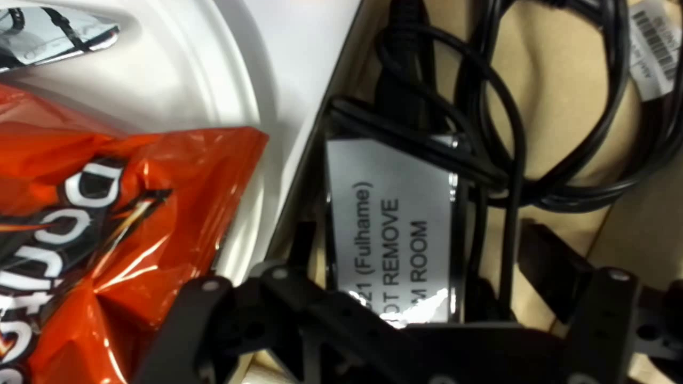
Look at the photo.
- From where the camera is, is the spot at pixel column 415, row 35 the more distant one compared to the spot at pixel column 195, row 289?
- yes
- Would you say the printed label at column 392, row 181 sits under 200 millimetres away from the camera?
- yes
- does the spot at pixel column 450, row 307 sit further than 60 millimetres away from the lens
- yes
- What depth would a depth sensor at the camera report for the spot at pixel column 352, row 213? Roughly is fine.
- about 136 millimetres
